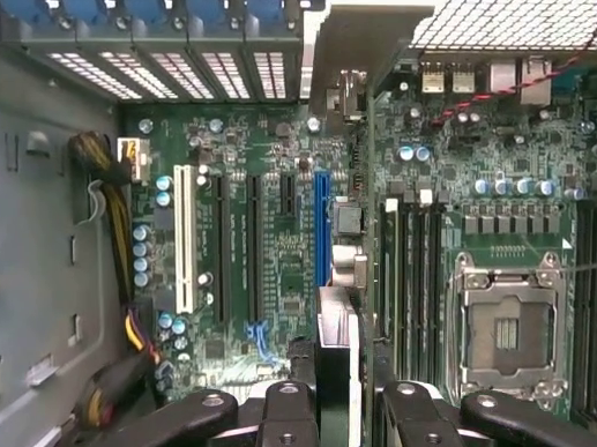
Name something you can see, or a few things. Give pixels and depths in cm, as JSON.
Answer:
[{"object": "processor socket", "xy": [508, 334], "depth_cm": 27.9}, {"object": "gpu", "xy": [336, 384], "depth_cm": 11.8}, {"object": "motherboard", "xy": [280, 240], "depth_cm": 27.7}]

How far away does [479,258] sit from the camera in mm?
278

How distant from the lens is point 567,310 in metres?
0.28

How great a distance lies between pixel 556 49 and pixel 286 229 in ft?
0.58

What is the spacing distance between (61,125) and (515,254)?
26.1cm

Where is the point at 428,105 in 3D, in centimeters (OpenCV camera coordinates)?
(7.9, -7.1, 27.3)

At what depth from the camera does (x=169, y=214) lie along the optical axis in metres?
0.27

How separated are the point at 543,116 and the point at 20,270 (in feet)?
0.92

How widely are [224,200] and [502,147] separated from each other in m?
0.17

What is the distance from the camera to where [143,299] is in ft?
0.89

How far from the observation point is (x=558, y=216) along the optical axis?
0.28 m

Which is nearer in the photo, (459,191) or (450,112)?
(450,112)

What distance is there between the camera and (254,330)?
0.911 feet

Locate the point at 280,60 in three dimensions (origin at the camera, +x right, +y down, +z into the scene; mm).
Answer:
(-8, -69, 192)

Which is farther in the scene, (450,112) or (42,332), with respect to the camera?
(450,112)

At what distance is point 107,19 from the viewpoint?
0.16 m

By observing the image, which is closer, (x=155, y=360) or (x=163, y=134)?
(x=155, y=360)

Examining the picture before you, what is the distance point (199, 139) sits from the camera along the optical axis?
0.27 m
